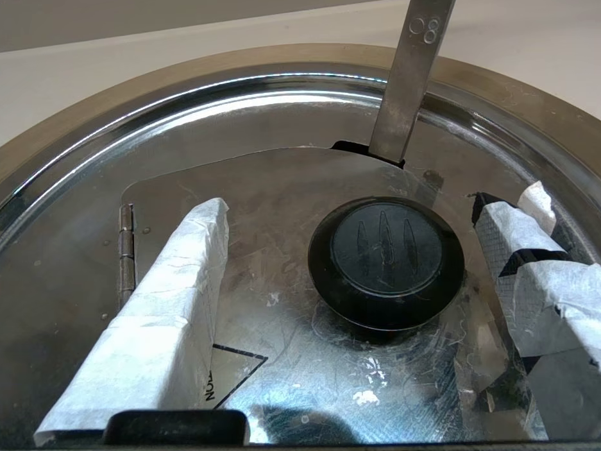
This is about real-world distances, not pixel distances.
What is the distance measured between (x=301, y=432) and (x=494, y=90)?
0.163 meters

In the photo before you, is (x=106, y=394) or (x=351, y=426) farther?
(x=351, y=426)

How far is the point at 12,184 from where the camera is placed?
16.5 centimetres

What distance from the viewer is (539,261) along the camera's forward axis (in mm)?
86

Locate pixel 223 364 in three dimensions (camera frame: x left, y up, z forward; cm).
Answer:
(2.2, -4.1, 12.2)

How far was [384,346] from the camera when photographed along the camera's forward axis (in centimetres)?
11.9

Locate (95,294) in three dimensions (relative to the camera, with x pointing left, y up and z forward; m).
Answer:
(0.071, -0.024, 0.147)

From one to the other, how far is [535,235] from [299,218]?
0.249ft

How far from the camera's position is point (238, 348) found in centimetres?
12.4

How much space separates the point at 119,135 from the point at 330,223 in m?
0.112

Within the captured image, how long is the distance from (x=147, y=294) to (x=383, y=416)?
71mm

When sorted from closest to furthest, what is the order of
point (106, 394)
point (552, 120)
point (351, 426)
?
point (106, 394)
point (351, 426)
point (552, 120)

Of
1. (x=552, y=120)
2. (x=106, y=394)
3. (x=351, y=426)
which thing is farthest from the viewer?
(x=552, y=120)

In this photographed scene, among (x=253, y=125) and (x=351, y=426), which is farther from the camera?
(x=253, y=125)

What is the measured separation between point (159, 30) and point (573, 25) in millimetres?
223

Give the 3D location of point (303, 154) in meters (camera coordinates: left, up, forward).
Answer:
(-0.001, 0.028, 0.165)

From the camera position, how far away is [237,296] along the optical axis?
0.133 metres

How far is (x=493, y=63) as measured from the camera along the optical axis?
0.198 m

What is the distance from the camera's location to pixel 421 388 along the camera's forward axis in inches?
4.49

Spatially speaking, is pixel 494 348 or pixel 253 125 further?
pixel 253 125

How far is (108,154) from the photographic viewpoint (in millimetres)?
181

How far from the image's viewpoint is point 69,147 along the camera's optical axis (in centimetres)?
17.4

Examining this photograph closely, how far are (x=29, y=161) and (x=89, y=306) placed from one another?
6.9cm
